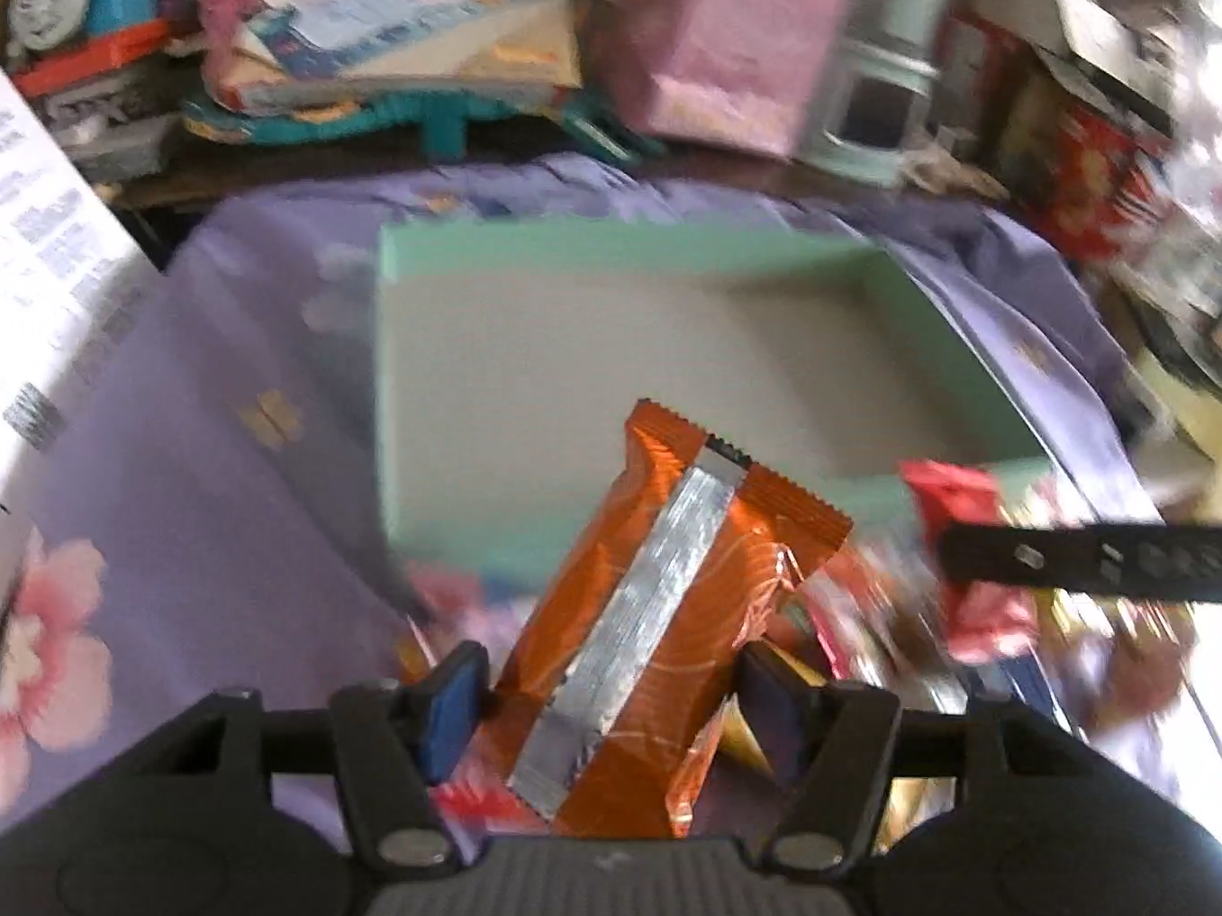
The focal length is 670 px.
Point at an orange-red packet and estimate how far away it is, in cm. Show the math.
Position in the image: (614, 680)
Edges: (550, 586), (728, 683)
Apparent span = sqrt((728 - 550)^2 + (683 - 586)^2) = 203 px
True span: about 4.5 cm
Distance = focal length * true span / apparent span = 670 * 4.5 / 203 = 14.9 cm
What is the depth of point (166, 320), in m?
0.39
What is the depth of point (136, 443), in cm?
31.7
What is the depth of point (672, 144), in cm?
65.1
